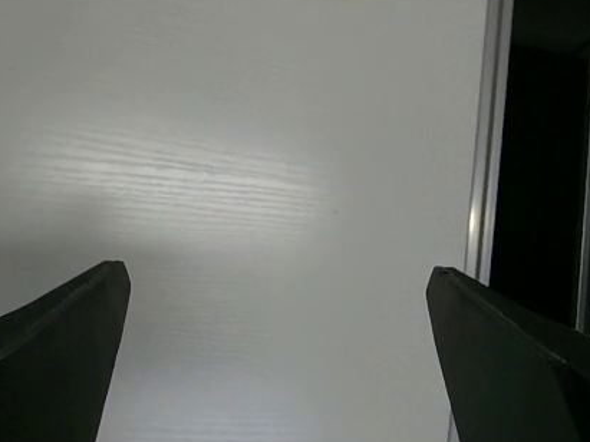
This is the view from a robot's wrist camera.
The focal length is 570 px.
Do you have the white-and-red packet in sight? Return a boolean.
false

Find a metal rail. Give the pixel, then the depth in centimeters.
(x=491, y=128), 46.7 centimetres

